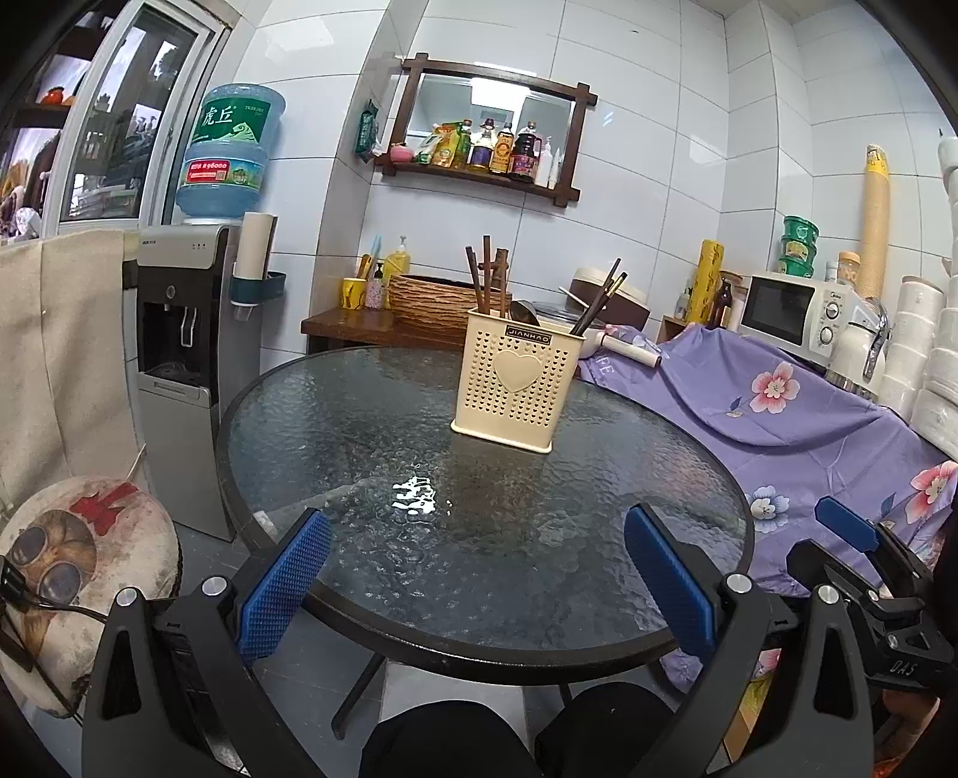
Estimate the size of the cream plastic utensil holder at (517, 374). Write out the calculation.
True size ≈ 13.1 cm
Edges: (461, 369), (566, 395)
Size in the image = √((566 - 461)² + (395 - 369)²) = 108 px
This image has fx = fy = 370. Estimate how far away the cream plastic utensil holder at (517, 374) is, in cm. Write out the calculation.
Distance = focal length · true size / size in the image = 370 · 13.1 / 108 = 44.9 cm
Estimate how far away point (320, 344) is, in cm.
103.2
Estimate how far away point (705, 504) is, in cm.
40.8
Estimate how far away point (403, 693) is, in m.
0.671
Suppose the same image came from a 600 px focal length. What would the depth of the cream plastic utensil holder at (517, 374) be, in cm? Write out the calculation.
Distance = focal length · true size / size in the image = 600 · 13.1 / 108 = 72.8 cm
